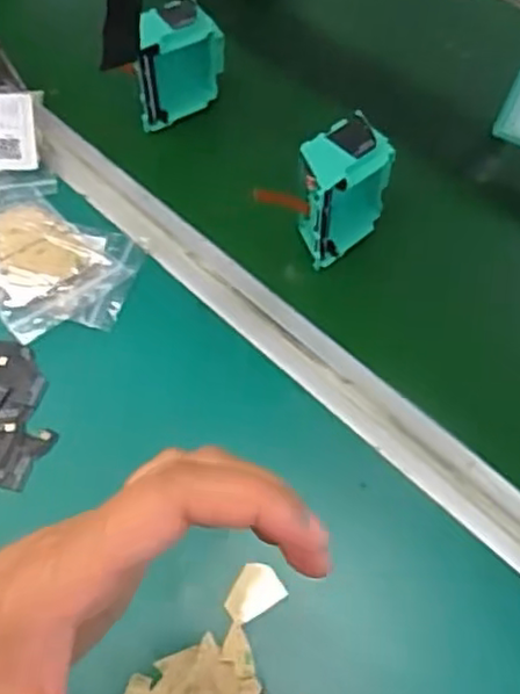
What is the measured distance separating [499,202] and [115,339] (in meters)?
0.297

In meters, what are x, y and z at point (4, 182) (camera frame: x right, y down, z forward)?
(-0.179, -0.115, 0.523)

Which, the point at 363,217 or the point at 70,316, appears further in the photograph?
the point at 363,217

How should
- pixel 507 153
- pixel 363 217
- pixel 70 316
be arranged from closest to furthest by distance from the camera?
pixel 70 316
pixel 363 217
pixel 507 153

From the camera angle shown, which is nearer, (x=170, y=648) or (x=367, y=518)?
(x=170, y=648)

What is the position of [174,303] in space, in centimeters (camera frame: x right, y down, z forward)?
(-5.5, -2.8, 47.7)

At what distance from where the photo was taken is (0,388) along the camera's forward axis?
0.441 m

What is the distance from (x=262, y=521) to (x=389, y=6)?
614 mm

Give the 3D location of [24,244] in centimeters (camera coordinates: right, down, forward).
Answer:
(-14.7, -6.4, 46.9)

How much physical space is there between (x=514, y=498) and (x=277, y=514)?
236 millimetres

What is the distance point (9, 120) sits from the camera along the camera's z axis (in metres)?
0.550

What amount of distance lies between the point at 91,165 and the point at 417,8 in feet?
1.152

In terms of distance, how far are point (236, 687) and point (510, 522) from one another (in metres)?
0.164

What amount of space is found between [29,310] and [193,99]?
0.792ft

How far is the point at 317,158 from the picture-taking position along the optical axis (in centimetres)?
45.8

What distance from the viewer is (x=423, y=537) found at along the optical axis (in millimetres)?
390

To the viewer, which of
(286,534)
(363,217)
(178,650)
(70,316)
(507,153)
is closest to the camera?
(286,534)

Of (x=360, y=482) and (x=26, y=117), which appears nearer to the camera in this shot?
(x=360, y=482)

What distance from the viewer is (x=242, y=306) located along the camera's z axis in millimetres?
479

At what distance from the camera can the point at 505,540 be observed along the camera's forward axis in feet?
1.269

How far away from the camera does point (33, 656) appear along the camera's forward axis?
0.665 feet

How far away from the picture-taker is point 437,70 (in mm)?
635

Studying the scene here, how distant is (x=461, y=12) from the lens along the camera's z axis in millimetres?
675
